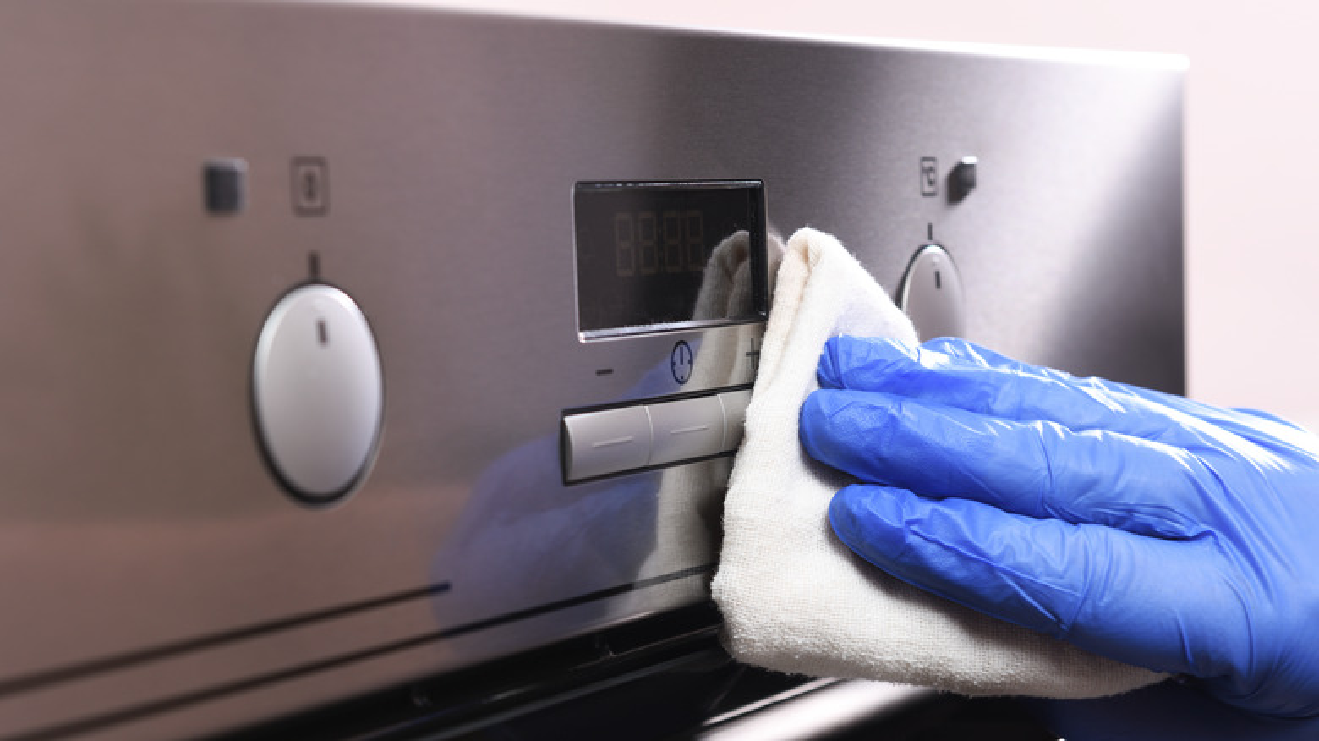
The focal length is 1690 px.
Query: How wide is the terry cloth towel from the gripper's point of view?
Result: Approximately 11.3 cm.
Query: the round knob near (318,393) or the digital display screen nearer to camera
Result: The round knob.
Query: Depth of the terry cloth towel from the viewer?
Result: Approximately 42.3 cm.
